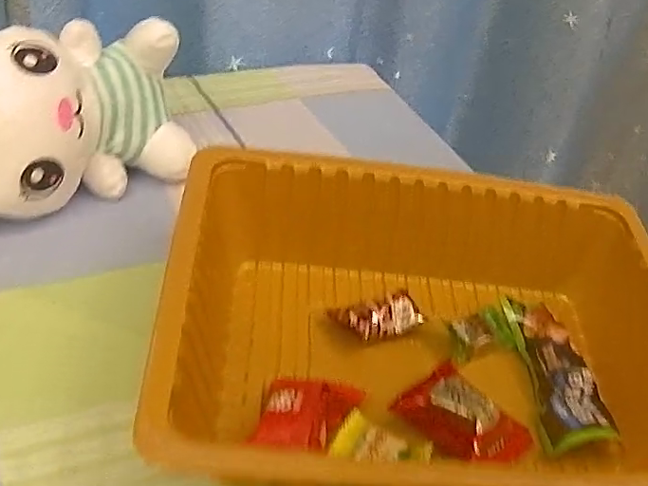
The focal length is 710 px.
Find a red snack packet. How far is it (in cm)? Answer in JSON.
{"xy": [446, 406], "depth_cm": 32.9}
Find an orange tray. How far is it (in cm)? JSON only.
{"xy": [277, 239], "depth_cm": 41.9}
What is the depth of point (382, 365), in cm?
38.5
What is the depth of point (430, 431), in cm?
33.4
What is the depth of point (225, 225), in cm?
40.2
